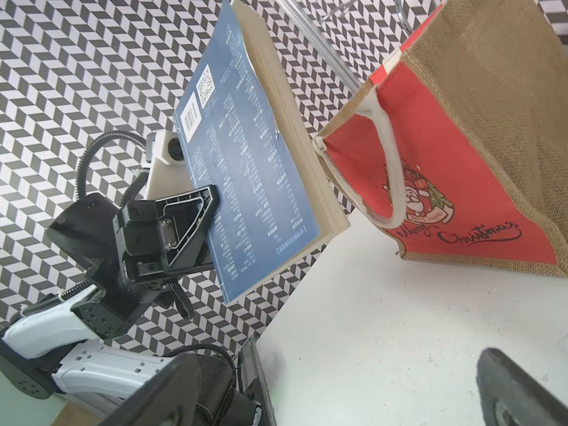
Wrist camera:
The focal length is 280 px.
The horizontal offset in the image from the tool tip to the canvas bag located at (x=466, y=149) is 13 cm to the right.
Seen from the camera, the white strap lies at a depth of 25 cm.
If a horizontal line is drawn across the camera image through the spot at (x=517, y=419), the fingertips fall above it.
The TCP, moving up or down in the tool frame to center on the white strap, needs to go 4 cm up.
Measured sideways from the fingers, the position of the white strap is 5 cm to the right.
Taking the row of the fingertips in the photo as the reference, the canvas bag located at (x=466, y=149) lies above it.
